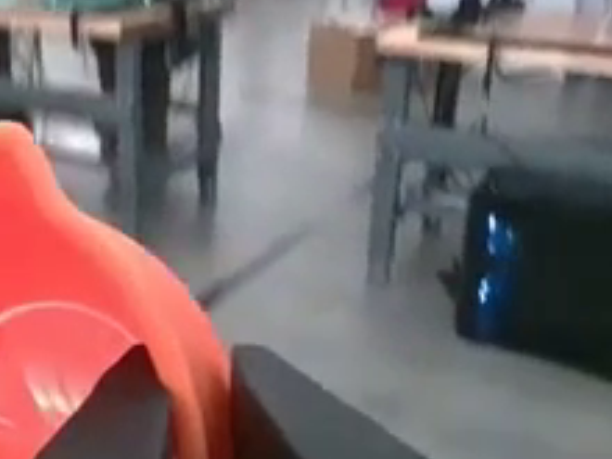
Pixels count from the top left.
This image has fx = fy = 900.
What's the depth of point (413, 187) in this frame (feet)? Along the camera's viewing axis, point (413, 187) is 11.0 feet out.
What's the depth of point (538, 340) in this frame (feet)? Along the camera's viewing axis, point (538, 340) is 9.4 feet out.
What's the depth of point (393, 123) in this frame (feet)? Along the camera's viewing axis, point (393, 123) is 10.2 feet out.
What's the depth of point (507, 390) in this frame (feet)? Along the camera's viewing axis, point (507, 390) is 8.7 feet out.
